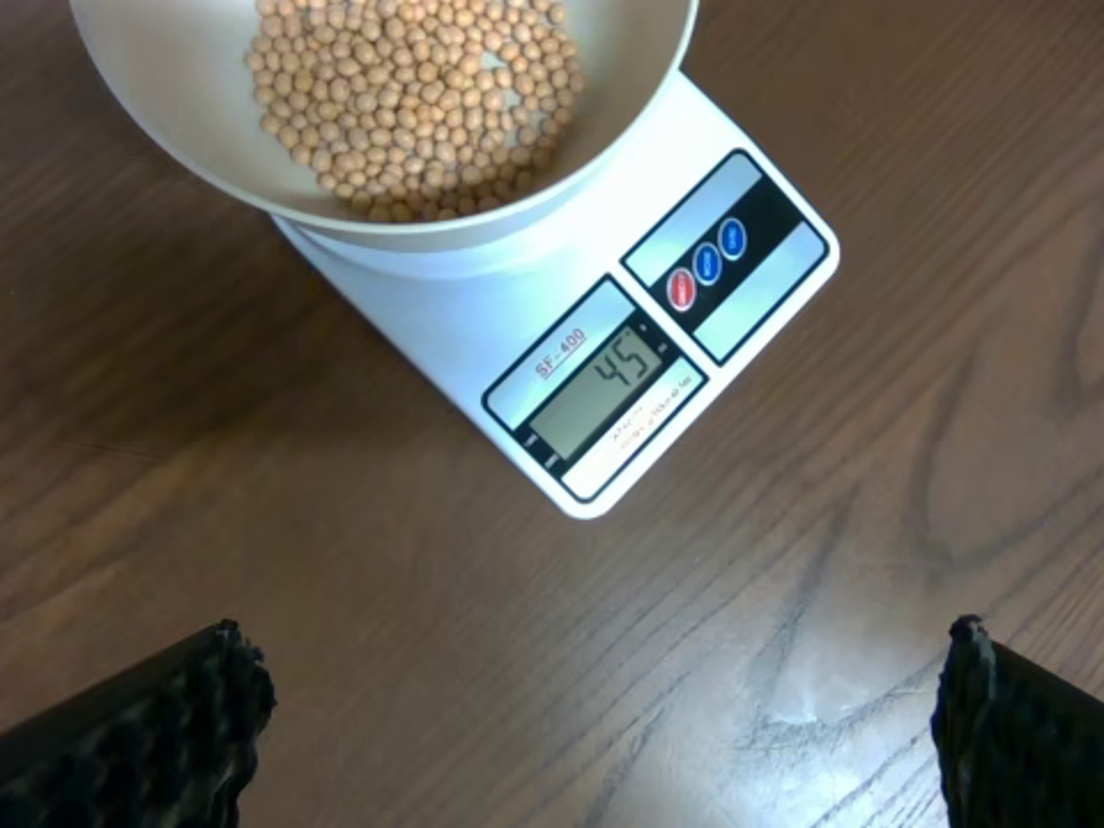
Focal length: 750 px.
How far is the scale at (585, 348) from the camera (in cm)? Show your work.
Real size ≈ 15.2 cm
Edge pixels: (428, 379), (706, 97)
Apparent size = √((706 - 428)² + (379 - 97)²) = 396 px
Distance = focal length × real size / apparent size = 750 × 15.2 / 396 = 28.8 cm
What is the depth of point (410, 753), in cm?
26.8
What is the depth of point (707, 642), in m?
0.284
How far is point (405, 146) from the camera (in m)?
0.250
